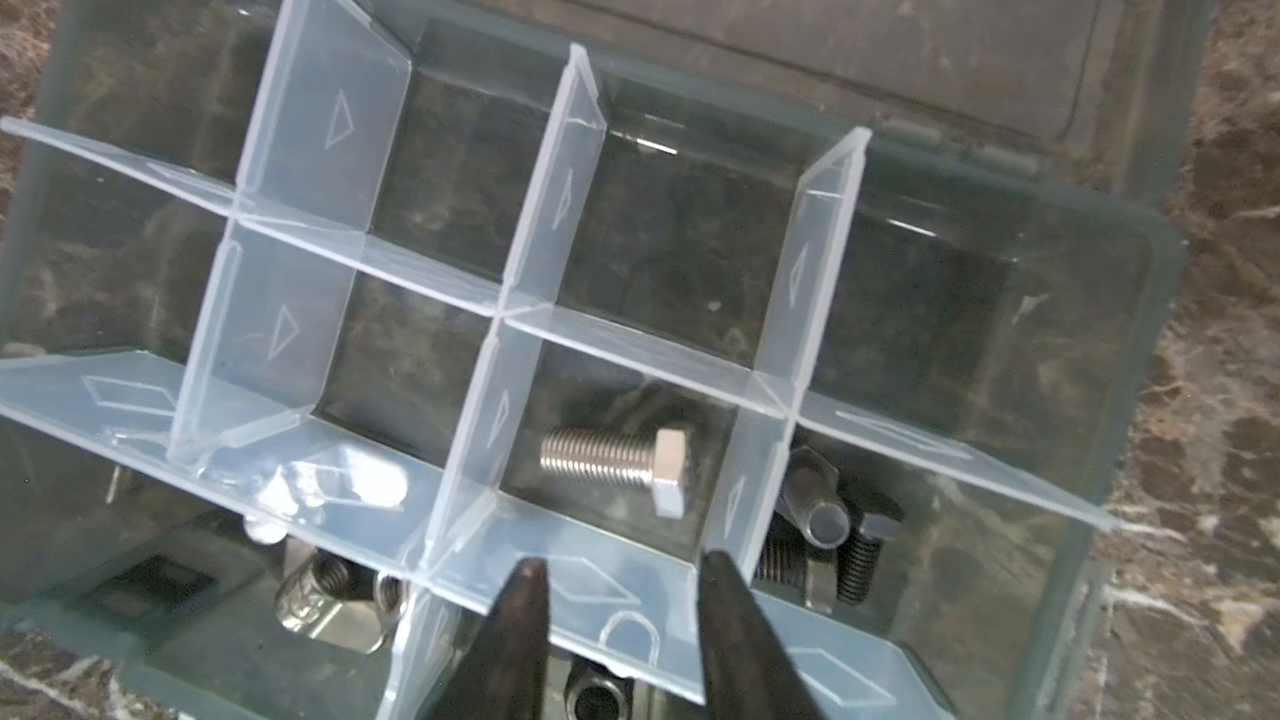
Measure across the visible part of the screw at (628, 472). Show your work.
Physical size ≈ 4.4 cm
Edges: (547, 472), (688, 472)
Size in pixels = 688 - 547 = 141 px
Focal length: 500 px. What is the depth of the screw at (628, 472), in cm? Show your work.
Distance from the camera = focal length * physical size / size in pixels = 500 * 4.4 / 141 = 15.6 cm
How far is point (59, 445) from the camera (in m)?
0.17
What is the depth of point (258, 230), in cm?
12.5
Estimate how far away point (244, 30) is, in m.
0.18
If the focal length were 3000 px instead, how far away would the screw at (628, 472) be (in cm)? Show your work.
Distance from the camera = focal length * physical size / size in pixels = 3000 * 4.4 / 141 = 93.6 cm
